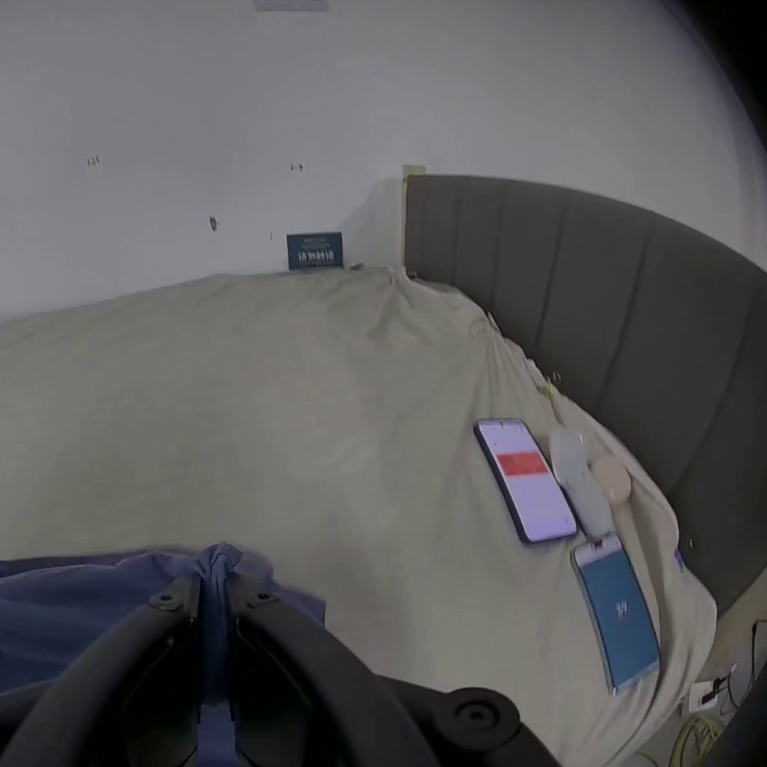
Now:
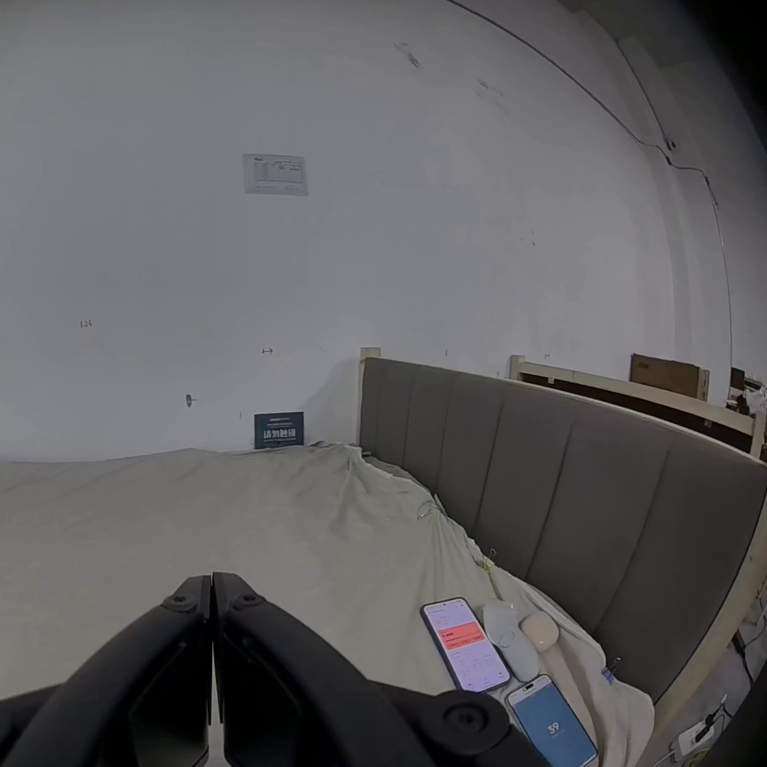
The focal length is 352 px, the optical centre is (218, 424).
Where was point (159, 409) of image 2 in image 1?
[182, 236]
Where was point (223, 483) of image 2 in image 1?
[252, 299]
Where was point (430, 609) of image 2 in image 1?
[486, 426]
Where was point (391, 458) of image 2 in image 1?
[440, 277]
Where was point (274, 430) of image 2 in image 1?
[310, 252]
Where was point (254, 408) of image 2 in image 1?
[286, 229]
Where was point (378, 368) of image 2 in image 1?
[422, 185]
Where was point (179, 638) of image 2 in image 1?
on the gripper
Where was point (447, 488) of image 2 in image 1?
[502, 306]
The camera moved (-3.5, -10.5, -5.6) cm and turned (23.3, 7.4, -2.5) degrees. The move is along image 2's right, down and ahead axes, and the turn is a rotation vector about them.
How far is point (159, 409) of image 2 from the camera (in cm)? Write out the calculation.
Same point in image 1: (182, 236)
Lens distortion: too large to triangulate
Depth ≈ 118.8 cm
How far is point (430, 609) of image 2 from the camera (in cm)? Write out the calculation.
Same point in image 1: (486, 426)
Lens distortion: too large to triangulate
Depth ≈ 39.6 cm
